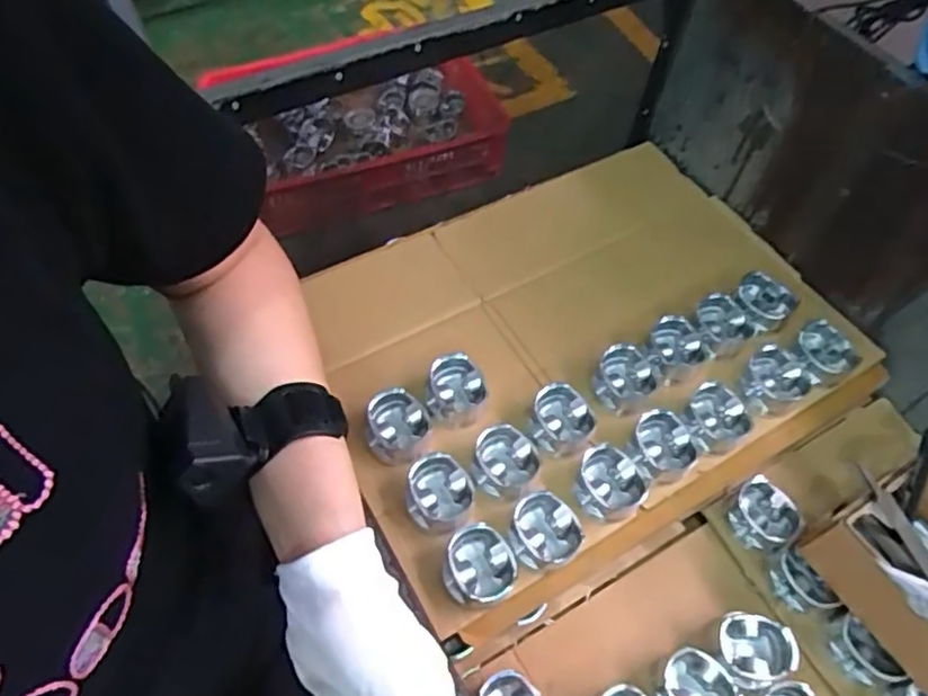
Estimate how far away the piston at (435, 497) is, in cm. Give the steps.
Edges: (439, 452), (439, 532)
Physical span ≈ 8.7 cm
Apparent span = 532 - 452 = 80 px
Focal length ≈ 670 px
Distance from the camera = focal length * physical span / apparent span = 670 * 8.7 / 80 = 72.9 cm
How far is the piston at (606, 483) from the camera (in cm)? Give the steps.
Edges: (608, 444), (608, 522)
Physical span ≈ 8.8 cm
Apparent span = 522 - 444 = 78 px
Distance from the camera = focal length * physical span / apparent span = 670 * 8.8 / 78 = 75.6 cm
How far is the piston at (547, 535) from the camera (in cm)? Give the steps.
Edges: (543, 491), (543, 569)
Physical span ≈ 8.3 cm
Apparent span = 569 - 491 = 78 px
Distance from the camera = focal length * physical span / apparent span = 670 * 8.3 / 78 = 71.3 cm
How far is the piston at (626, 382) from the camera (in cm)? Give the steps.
Edges: (645, 356), (599, 402)
Physical span ≈ 7.9 cm
Apparent span = sqrt((645 - 599)^2 + (402 - 356)^2) = 65 px
Distance from the camera = focal length * physical span / apparent span = 670 * 7.9 / 65 = 81.4 cm
